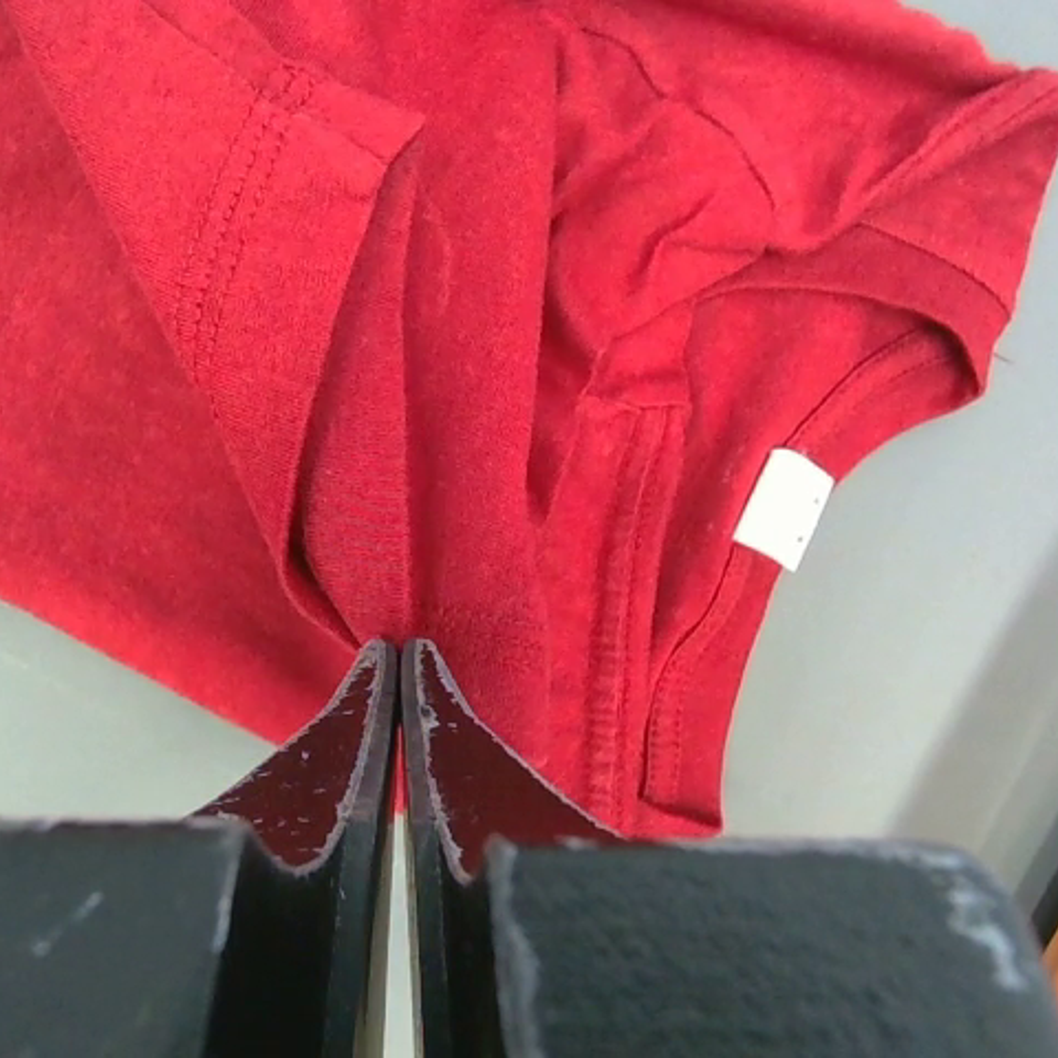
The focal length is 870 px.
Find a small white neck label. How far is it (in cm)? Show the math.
Position in the image: (785, 508)
Opposite edges: (762, 555), (807, 459)
Span in pixels = sqrt((807 - 762)**2 + (555 - 459)**2) = 106 px
Physical span ~ 2.7 cm
Distance from the camera = focal length * physical span / span in pixels = 870 * 2.7 / 106 = 22.2 cm
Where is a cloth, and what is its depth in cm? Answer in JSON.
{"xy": [380, 265], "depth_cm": 16.6}
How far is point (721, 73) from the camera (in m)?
0.201
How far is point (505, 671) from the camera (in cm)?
17.7
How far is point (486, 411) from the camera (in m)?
0.178
